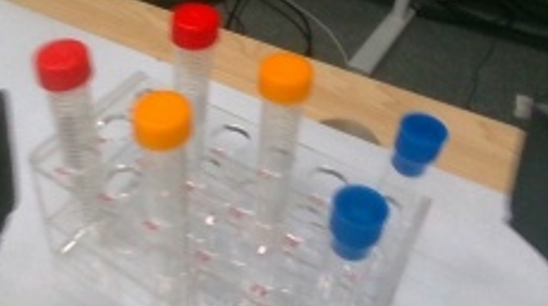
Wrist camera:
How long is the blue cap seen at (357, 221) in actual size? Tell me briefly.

At its longest, the blue cap seen at (357, 221) measures roughly 0.022m.

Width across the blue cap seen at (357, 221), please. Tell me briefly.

The blue cap seen at (357, 221) is roughly 0.014m across.

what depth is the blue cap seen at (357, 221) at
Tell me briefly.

From the viewpoint of this photo, the blue cap seen at (357, 221) is 0.147m away.

